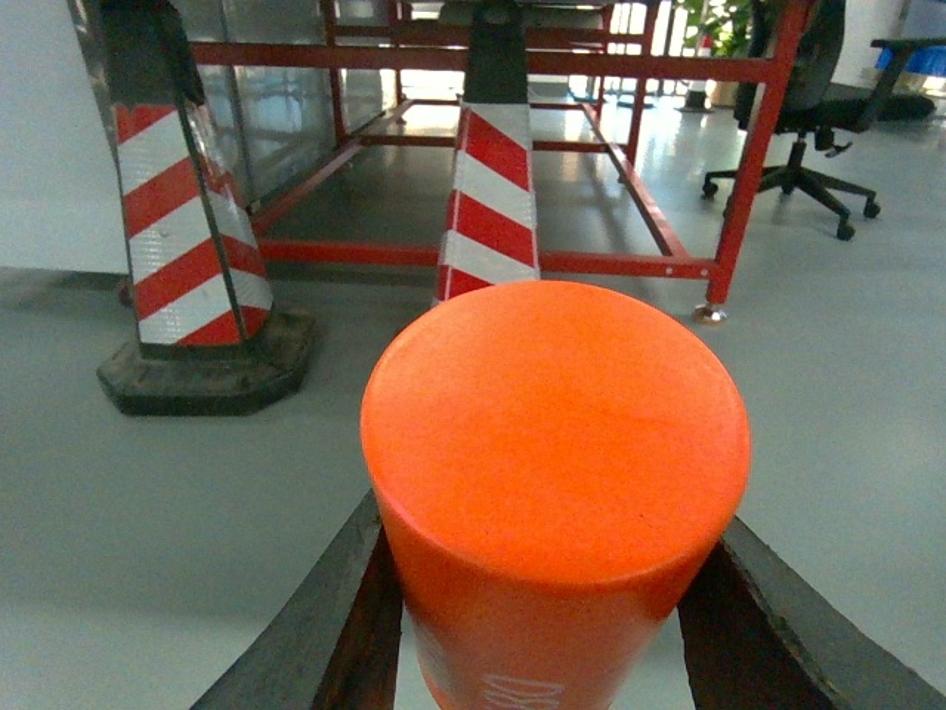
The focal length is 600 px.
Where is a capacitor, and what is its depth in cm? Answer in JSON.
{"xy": [556, 444], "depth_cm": 6.5}
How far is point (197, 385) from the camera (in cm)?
107.0
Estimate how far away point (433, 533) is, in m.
0.06
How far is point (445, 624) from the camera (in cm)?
7.3
